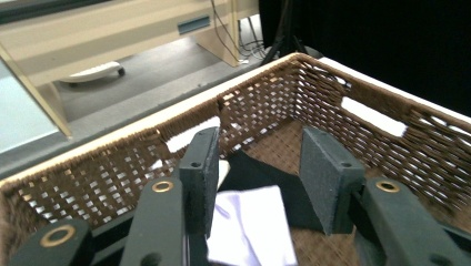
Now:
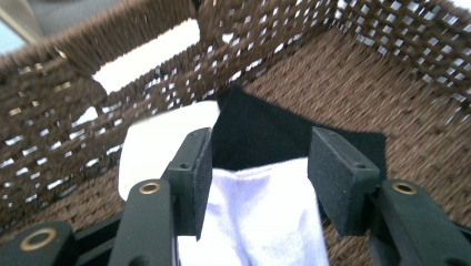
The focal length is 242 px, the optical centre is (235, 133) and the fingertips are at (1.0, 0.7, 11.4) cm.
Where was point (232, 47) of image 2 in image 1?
[236, 130]
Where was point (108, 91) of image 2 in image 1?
[170, 151]
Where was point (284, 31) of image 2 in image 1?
[267, 122]
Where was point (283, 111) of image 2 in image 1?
[267, 165]
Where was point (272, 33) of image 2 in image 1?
[259, 123]
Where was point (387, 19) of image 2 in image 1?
[322, 116]
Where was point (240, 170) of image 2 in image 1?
[243, 190]
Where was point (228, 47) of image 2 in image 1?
[234, 130]
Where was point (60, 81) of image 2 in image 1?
[151, 145]
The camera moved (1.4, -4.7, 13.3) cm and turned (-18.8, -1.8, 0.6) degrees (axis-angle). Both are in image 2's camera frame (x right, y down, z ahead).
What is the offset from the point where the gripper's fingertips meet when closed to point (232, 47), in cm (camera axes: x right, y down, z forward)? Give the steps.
Match in image 1: (236, 130)
Lens distortion: small, but the shift is too small to rely on once the turn is undone
Estimated depth: about 19.4 cm
Right of the camera = (x - centre x) * depth / focal length = (232 - 235) * 19.4 / 242 = -0.2 cm
Down from the camera = (y - centre y) * depth / focal length = (47 - 133) * 19.4 / 242 = -6.9 cm
From the fingertips = (right, down, depth) - fingertips = (-0.2, -6.9, 19.4) - (1.0, 0.7, 11.4) = (-1.2, -7.6, 8.0) cm
Between the fingers? no
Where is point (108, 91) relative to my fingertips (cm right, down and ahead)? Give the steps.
Match in image 1: (170, 151)
Lens distortion: small
With the camera's turn undone = (170, 151) rotated by (18.8, 1.8, -0.6) degrees = (176, 71)
Shift in x = 176 - 108 = 68 px
Pixels from centre = 176 - 235 = -59 px
Depth = (focal length * move right - pixels from centre * move ahead) / shift = (242 * 1.4 - (-59) * 13.3) / 68 = (338.8 - (-784.7)) / 68 = 1123.5 / 68 = 16.5 cm
Right of the camera = (x - centre x) * depth / focal length = (108 - 235) * 16.5 / 242 = -8.7 cm
Down from the camera = (y - centre y) * depth / focal length = (91 - 133) * 16.5 / 242 = -2.9 cm
From the fingertips = (right, down, depth) - fingertips = (-8.7, -2.9, 16.5) - (1.0, 0.7, 11.4) = (-9.7, -3.6, 5.1) cm
Between the fingers? no
